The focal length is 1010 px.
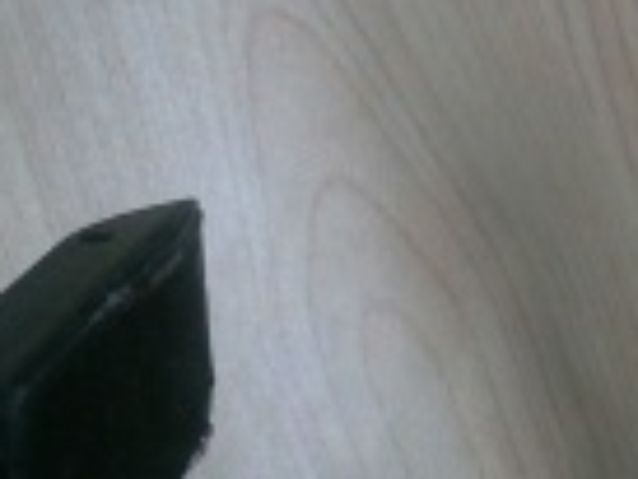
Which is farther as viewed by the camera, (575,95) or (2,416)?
(575,95)

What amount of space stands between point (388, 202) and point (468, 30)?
0.099ft

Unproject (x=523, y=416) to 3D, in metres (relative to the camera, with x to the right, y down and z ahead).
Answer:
(0.033, 0.028, 0.159)

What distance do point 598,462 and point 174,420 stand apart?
0.282 feet

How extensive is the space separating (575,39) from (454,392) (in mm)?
60

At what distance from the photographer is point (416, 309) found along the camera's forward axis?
162mm

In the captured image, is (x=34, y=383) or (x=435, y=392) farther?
(x=435, y=392)

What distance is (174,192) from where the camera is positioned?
16.8cm

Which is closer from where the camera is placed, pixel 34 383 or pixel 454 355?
pixel 34 383

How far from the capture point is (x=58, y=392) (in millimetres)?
75

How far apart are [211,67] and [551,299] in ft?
0.215

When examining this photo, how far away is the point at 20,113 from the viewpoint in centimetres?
17.2

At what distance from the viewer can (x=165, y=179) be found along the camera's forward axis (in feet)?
0.552

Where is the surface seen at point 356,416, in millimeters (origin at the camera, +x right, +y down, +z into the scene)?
(7, 28, 165)

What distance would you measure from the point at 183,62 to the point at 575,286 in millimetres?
72

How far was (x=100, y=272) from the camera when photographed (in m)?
0.087

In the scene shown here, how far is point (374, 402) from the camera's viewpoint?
0.538 feet

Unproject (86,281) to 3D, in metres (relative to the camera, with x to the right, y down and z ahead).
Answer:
(-0.018, 0.003, 0.085)

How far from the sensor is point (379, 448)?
0.164m

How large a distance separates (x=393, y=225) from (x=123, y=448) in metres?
0.083

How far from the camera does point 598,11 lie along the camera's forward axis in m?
0.154
